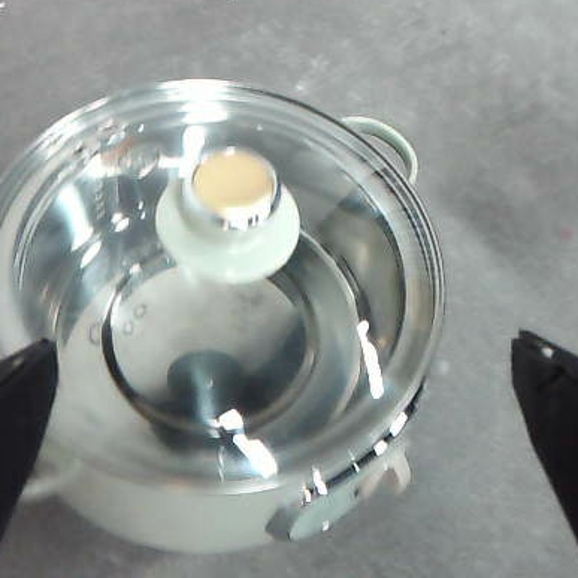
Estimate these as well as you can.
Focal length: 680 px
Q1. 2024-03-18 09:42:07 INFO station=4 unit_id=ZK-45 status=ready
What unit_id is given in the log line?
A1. ZK-45

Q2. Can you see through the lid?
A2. Yes, the lid is clear, so the inside of the pot shows through it.

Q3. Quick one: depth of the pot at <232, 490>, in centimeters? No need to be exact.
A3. 29cm

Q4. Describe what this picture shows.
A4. A pale green pot with a clear glass lid sits on a grey surface between two black gripper fingers.

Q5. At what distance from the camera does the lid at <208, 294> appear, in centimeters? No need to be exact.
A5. 48cm

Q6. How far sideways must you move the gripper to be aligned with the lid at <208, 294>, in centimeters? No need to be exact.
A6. Left by 5cm

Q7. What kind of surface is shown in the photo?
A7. It is a plain, mottled grey surface.

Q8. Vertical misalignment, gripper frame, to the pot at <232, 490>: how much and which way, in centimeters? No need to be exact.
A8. Down by 14cm

